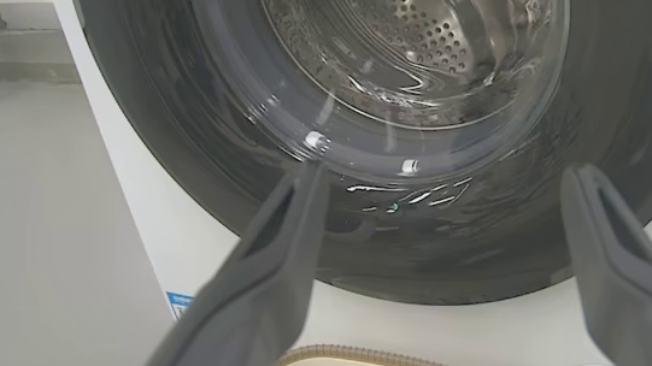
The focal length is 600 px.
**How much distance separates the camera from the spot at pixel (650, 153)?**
32.9 cm.

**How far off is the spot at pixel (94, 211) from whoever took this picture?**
107.8 cm.

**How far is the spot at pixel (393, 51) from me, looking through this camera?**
45.9 cm.

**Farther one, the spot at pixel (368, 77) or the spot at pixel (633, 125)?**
The spot at pixel (368, 77).

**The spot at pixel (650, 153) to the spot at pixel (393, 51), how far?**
21.0 cm.

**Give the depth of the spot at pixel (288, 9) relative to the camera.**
47.1 cm.

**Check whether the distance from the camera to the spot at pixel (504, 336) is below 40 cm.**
No.

